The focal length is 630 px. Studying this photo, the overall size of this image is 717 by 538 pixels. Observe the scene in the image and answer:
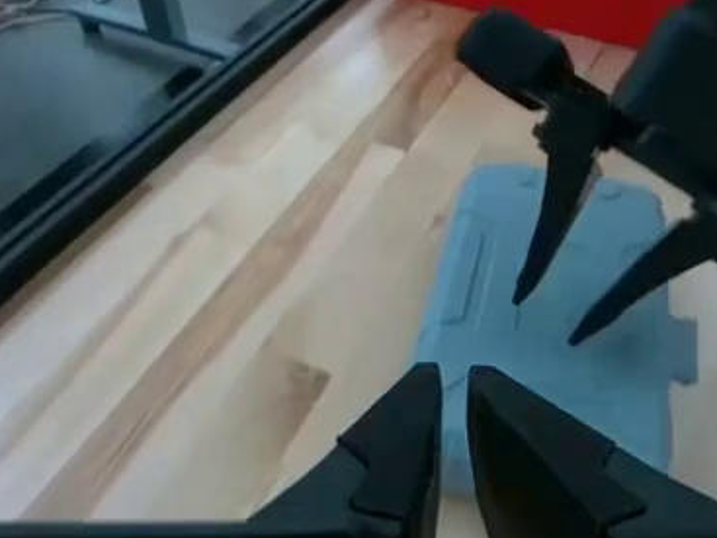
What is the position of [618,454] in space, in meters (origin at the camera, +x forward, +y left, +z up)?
(0.069, -0.030, -0.021)

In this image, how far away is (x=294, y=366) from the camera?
0.35m

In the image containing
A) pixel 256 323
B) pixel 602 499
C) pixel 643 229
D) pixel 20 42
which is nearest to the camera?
pixel 602 499

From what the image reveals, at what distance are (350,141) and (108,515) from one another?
0.30m

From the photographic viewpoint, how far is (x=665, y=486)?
0.06 m

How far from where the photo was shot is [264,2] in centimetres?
234.1

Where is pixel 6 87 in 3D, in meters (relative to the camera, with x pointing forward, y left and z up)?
(1.948, 1.033, 0.535)

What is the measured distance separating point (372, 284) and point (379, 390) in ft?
0.24

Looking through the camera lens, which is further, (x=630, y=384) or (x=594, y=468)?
(x=630, y=384)

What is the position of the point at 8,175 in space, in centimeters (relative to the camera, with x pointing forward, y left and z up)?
(168.7, 89.1, 23.9)

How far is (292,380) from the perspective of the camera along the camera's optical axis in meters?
0.34

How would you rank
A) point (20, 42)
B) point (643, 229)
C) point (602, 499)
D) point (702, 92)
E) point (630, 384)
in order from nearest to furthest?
point (602, 499) < point (702, 92) < point (630, 384) < point (643, 229) < point (20, 42)

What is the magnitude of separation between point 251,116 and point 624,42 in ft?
1.12

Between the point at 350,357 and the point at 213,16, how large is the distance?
2198 millimetres

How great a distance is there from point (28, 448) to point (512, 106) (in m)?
0.41

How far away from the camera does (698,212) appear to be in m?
0.23

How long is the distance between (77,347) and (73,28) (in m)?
2.13

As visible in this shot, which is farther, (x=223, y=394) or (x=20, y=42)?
(x=20, y=42)

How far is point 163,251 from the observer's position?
1.342ft

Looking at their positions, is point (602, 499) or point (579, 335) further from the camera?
point (579, 335)

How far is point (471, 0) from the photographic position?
60.1 cm

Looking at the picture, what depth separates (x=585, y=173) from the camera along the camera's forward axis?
9.79 inches

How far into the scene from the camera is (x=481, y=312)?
305 mm
